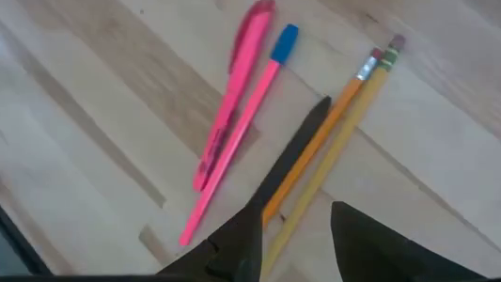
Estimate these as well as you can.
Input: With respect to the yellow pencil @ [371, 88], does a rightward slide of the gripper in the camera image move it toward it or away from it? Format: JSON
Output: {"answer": "toward it"}
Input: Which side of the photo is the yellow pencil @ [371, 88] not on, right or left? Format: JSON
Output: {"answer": "left"}
